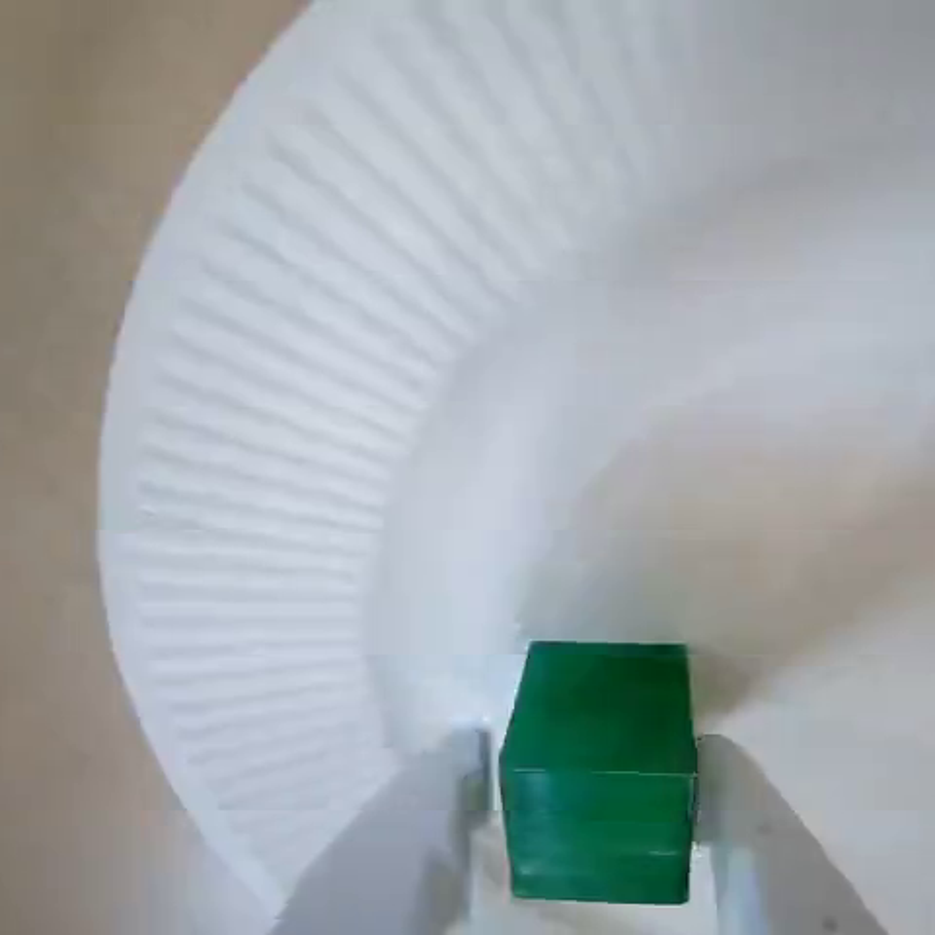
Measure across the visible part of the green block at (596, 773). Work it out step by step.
True span ≈ 2.1 cm
Opposite edges: (501, 773), (696, 773)
Apparent span = 696 − 501 = 195 px
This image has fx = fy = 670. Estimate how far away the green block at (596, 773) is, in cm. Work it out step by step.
Distance from the camera = focal length × true span / apparent span = 670 × 2.1 / 195 = 7.2 cm
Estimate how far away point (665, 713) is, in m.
0.080
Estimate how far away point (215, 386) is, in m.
0.075
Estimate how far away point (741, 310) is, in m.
0.073
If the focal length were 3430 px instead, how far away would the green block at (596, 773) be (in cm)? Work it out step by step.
Distance from the camera = focal length × true span / apparent span = 3430 × 2.1 / 195 = 36.9 cm
